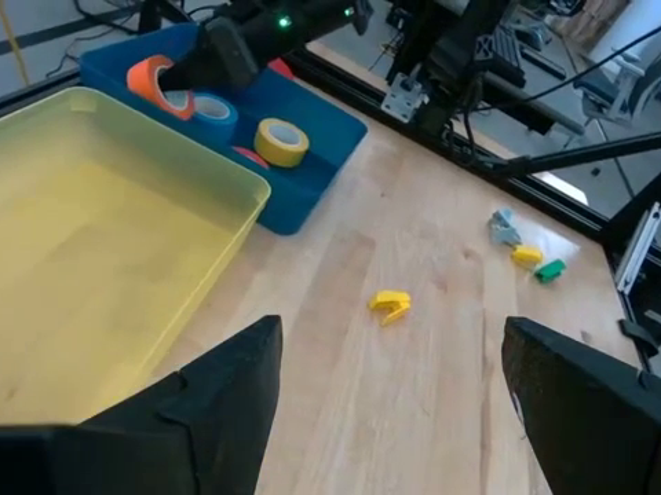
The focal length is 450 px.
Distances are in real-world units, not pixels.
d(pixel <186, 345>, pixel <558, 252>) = 55.4 centimetres
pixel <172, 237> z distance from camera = 39.6 centimetres
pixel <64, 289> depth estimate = 32.6 centimetres
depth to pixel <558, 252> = 65.2 centimetres
